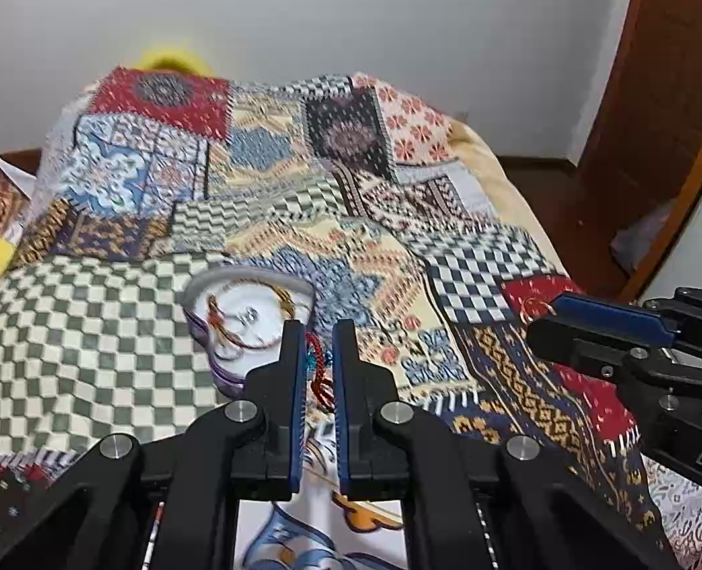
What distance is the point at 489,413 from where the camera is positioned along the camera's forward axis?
0.260 meters

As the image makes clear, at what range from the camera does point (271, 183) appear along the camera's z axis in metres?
0.533

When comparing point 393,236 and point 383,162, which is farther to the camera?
point 383,162

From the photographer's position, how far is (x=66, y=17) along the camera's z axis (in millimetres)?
873

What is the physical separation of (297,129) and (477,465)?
70.1 centimetres

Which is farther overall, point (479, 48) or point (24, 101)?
point (479, 48)

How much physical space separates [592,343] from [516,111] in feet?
6.427

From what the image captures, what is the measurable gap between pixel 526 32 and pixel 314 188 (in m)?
1.613

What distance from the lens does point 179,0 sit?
3.262ft

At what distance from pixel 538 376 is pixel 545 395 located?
0.076 ft

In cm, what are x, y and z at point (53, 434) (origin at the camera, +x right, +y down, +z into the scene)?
(-18.8, 10.6, 20.0)

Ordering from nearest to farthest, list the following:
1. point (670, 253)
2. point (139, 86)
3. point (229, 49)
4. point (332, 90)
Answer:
point (139, 86) < point (332, 90) < point (670, 253) < point (229, 49)

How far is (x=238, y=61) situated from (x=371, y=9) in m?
0.523

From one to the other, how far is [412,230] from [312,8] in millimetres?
1134

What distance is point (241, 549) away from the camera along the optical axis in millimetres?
178

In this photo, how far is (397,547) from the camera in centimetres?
18.0

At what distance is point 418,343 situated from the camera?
0.301 metres

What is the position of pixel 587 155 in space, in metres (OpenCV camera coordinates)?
(1.303, -0.652, 1.855)

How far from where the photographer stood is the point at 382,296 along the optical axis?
1.065 ft

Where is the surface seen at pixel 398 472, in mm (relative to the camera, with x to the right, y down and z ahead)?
(9, 36, 72)

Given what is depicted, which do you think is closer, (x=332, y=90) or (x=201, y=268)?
(x=201, y=268)

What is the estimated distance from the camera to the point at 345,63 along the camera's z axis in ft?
4.424

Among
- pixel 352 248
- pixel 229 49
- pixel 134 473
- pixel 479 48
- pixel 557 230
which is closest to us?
pixel 134 473
